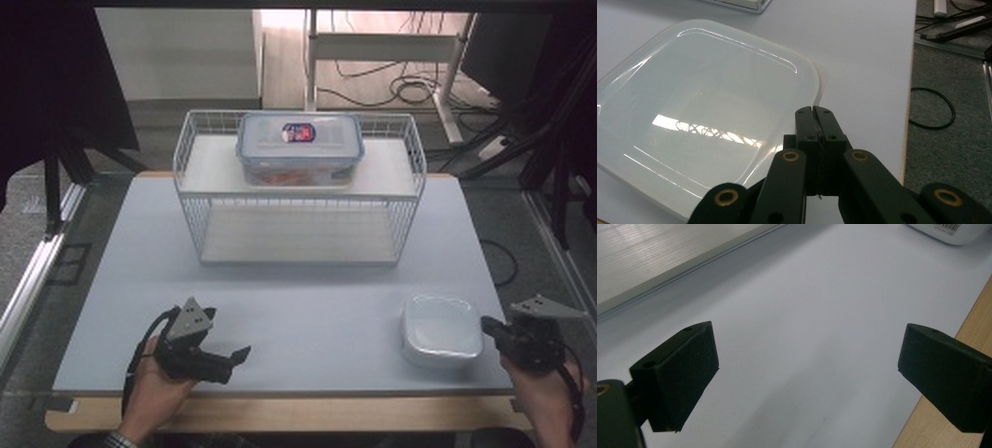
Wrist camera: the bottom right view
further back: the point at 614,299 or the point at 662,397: the point at 614,299
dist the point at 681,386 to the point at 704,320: 13.2 centimeters
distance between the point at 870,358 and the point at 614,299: 23.9 centimeters
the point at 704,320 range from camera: 19.1 centimeters
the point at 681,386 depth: 7.2 centimeters
